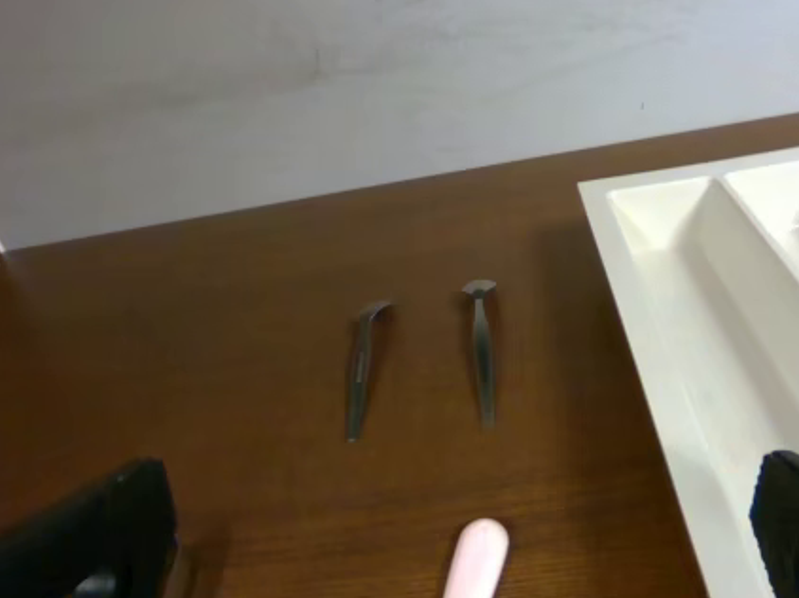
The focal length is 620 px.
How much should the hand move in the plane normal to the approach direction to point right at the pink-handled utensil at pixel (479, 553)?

The sideways and vertical offset from the gripper's axis to the pink-handled utensil at pixel (479, 553) is 0.2 in to the right and 5.8 in down.

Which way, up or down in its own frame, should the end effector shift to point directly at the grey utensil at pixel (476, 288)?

For pointing at the grey utensil at pixel (476, 288), the required vertical shift in the gripper's frame is down.

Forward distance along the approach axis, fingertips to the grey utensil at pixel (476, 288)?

Close to 12.3 in.

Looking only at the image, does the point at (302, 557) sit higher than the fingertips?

No.

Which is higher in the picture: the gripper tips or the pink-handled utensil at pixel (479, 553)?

In the picture, the gripper tips appear higher than the pink-handled utensil at pixel (479, 553).

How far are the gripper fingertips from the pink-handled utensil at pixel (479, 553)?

The fingertips are 7.2 in from the pink-handled utensil at pixel (479, 553).

